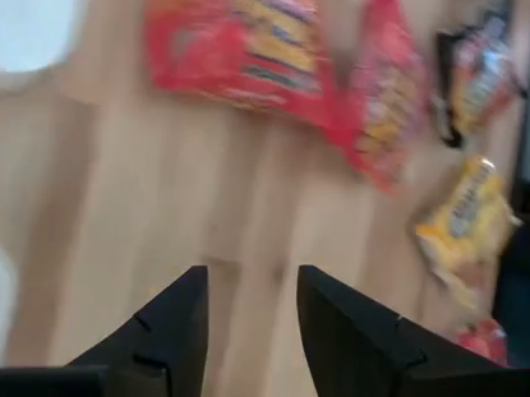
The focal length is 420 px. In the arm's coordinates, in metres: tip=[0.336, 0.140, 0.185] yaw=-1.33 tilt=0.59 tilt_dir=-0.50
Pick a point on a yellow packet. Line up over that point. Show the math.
Yellow packet: at (464, 230)
Spot straight below the gripper: (115, 262)
Error right in the image ≈ 0.335 m
Error up in the image ≈ 0.025 m
Image right, in the arm's axes = (cos(yaw), sin(yaw)) = (cos(-1.33), sin(-1.33)) = (0.238, -0.971)
Image up, in the arm's axes = (-sin(yaw), cos(yaw)) = (0.971, 0.238)
Move = error right × image right + error up × image up = 0.335 × (0.238, -0.971) + 0.025 × (0.971, 0.238) = (0.104, -0.319) m
New position = tip + move = (0.336, 0.140) + (0.104, -0.319) = (0.440, -0.179) m
Length of the move = √(0.104² + (-0.319)²) = 0.336 m
Already lined up (within 0.02 m)? 0.336 ≥ 0.02, so no
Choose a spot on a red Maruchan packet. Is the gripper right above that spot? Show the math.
Red Maruchan packet: at (234, 45)
Spot straight below the gripper: (115, 262)
Error right in the image ≈ 0.062 m
Error up in the image ≈ 0.140 m
Image right, in the arm's axes = (cos(yaw), sin(yaw)) = (cos(-1.33), sin(-1.33)) = (0.238, -0.971)
Image up, in the arm's axes = (-sin(yaw), cos(yaw)) = (0.971, 0.238)
Move = error right × image right + error up × image up = 0.062 × (0.238, -0.971) + 0.140 × (0.971, 0.238) = (0.151, -0.027) m
New position = tip + move = (0.336, 0.140) + (0.151, -0.027) = (0.487, 0.113) m
Length of the move = √(0.151² + (-0.027)²) = 0.153 m
Lined up (within 0.02 m)? 0.153 ≥ 0.02, so no
